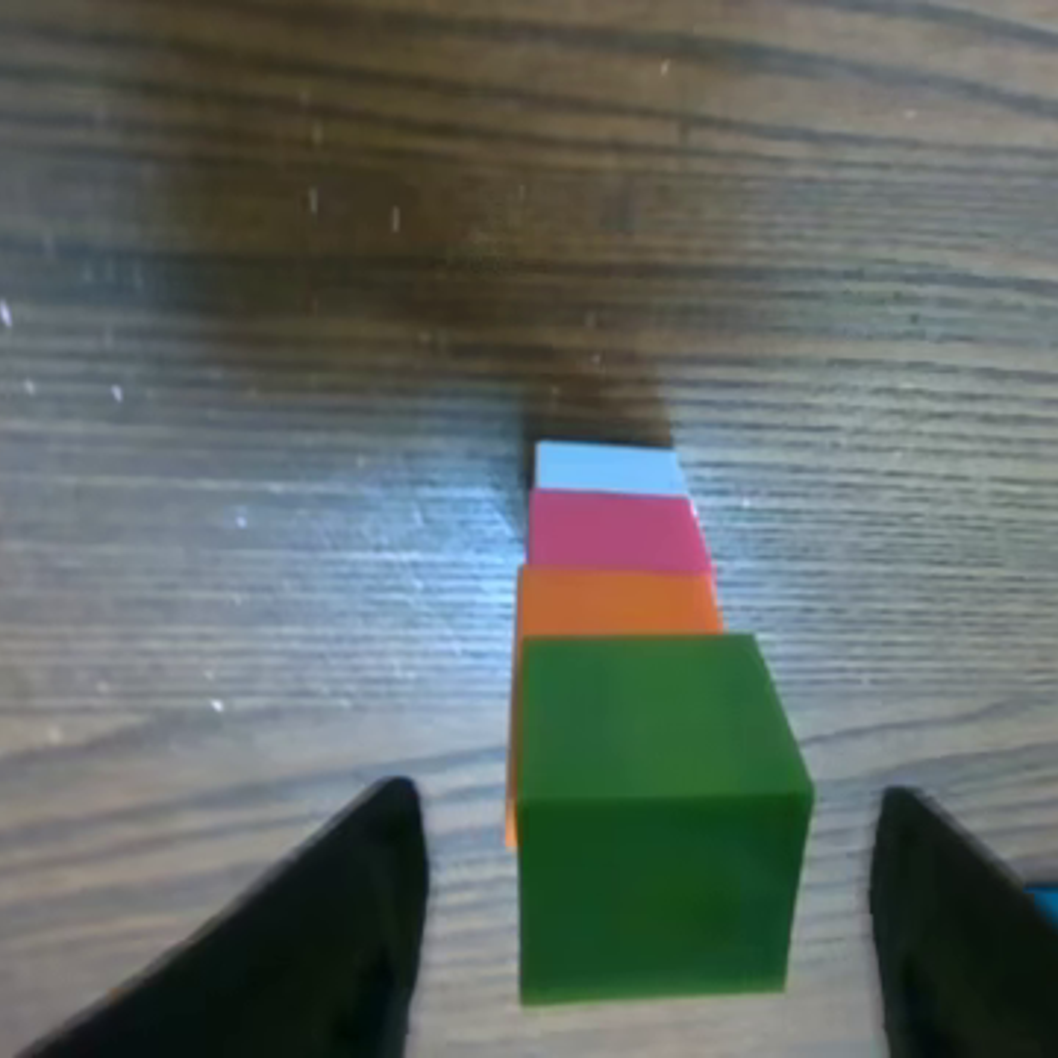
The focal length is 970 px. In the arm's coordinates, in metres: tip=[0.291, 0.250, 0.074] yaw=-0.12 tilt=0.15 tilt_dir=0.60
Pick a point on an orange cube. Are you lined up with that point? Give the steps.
Orange cube: at (615, 601)
Spot straight below the gripper: (645, 834)
Gap right in the picture ≈ -0.002 m
Gap up in the picture ≈ 0.013 m
Picture right, in the arm's axes = (cos(yaw), sin(yaw)) = (cos(-0.12), sin(-0.12)) = (0.993, -0.120)
Picture up, in the arm's axes = (-sin(yaw), cos(yaw)) = (0.120, 0.993)
Move = gap right · picture right + gap up · picture up = -0.002 · (0.993, -0.120) + 0.013 · (0.120, 0.993) = (0.000, 0.013) m
Target = tip + move = (0.291, 0.250) + (0.000, 0.013) = (0.291, 0.263) m
Distance to move = √(0.000² + 0.013²) = 0.013 m
Lined up (within 0.02 m)? 0.013 < 0.02, so yes
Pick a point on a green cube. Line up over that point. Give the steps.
Green cube: at (653, 818)
Spot straight below the gripper: (645, 834)
Gap right in the picture ≈ -0.001 m
Gap up in the picture ≈ 0.013 m
Picture right, in the arm's axes = (cos(yaw), sin(yaw)) = (cos(-0.12), sin(-0.12)) = (0.993, -0.120)
Picture up, in the arm's axes = (-sin(yaw), cos(yaw)) = (0.120, 0.993)
Move = gap right · picture right + gap up · picture up = -0.001 · (0.993, -0.120) + 0.013 · (0.120, 0.993) = (0.001, 0.013) m
Target = tip + move = (0.291, 0.250) + (0.001, 0.013) = (0.292, 0.263) m
Distance to move = √(0.001² + 0.013²) = 0.013 m
Lined up to begin with (within 0.02 m)? 0.013 < 0.02, so yes
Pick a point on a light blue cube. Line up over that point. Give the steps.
Light blue cube: at (606, 468)
Spot straight below the gripper: (645, 834)
Gap right in the picture ≈ 0.001 m
Gap up in the picture ≈ 0.014 m
Picture right, in the arm's axes = (cos(yaw), sin(yaw)) = (cos(-0.12), sin(-0.12)) = (0.993, -0.120)
Picture up, in the arm's axes = (-sin(yaw), cos(yaw)) = (0.120, 0.993)
Move = gap right · picture right + gap up · picture up = 0.001 · (0.993, -0.120) + 0.014 · (0.120, 0.993) = (0.003, 0.014) m
Target = tip + move = (0.291, 0.250) + (0.003, 0.014) = (0.294, 0.264) m
Distance to move = √(0.003² + 0.014²) = 0.014 m
Lined up to begin with (within 0.02 m)? 0.014 < 0.02, so yes
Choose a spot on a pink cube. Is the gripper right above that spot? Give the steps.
Pink cube: at (615, 530)
Spot straight below the gripper: (645, 834)
Gap right in the picture ≈ 0.000 m
Gap up in the picture ≈ 0.013 m
Picture right, in the arm's axes = (cos(yaw), sin(yaw)) = (cos(-0.12), sin(-0.12)) = (0.993, -0.120)
Picture up, in the arm's axes = (-sin(yaw), cos(yaw)) = (0.120, 0.993)
Move = gap right · picture right + gap up · picture up = 0.000 · (0.993, -0.120) + 0.013 · (0.120, 0.993) = (0.002, 0.013) m
Target = tip + move = (0.291, 0.250) + (0.002, 0.013) = (0.293, 0.263) m
Distance to move = √(0.002² + 0.013²) = 0.013 m
Lined up (within 0.02 m)? 0.013 < 0.02, so yes
